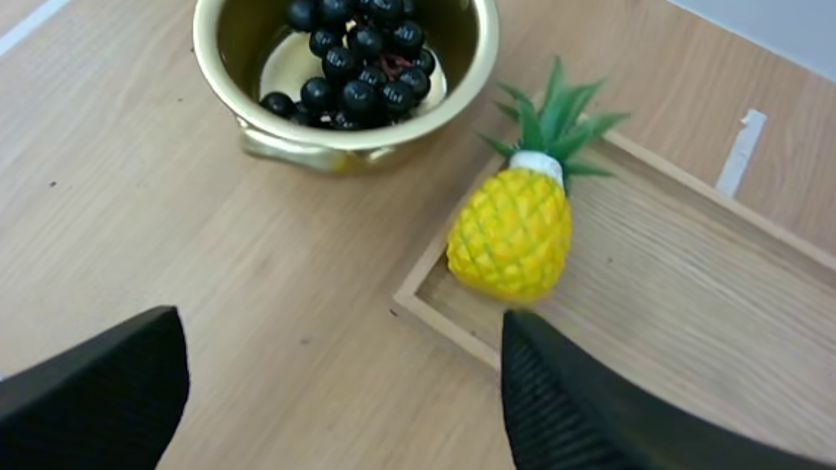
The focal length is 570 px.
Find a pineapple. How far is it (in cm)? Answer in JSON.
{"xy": [510, 237], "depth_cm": 26.2}
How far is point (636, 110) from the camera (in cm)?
37.7
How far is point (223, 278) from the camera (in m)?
0.31
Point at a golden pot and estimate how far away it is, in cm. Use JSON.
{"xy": [249, 54], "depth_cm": 35.5}
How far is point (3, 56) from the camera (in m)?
0.37
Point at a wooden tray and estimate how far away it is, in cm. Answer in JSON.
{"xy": [721, 312], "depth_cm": 31.0}
